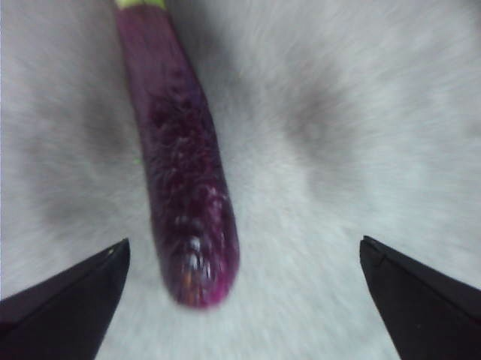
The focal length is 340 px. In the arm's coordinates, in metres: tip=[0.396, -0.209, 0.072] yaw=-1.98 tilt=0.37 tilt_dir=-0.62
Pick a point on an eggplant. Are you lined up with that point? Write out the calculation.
Eggplant: pixel (194, 232)
Where the gripper would land: (240, 234)
Error right in the picture ≈ -0.022 m
Error up in the picture ≈ 0.003 m
Picture right, in the arm's axes = (cos(yaw), sin(yaw)) = (cos(-1.98), sin(-1.98)) = (-0.398, -0.917)
Picture up, in the arm's axes = (-sin(yaw), cos(yaw)) = (0.917, -0.398)
Move = error right × picture right + error up × picture up = -0.022 × (-0.398, -0.917) + 0.003 × (0.917, -0.398) = (0.012, 0.019) m
Goal = tip + move = (0.396, -0.209) + (0.012, 0.019) = (0.408, -0.190) m
Distance to move = √(0.012² + 0.019²) = 0.022 m
Lined up (within 0.02 m)? 0.022 ≥ 0.02, so no
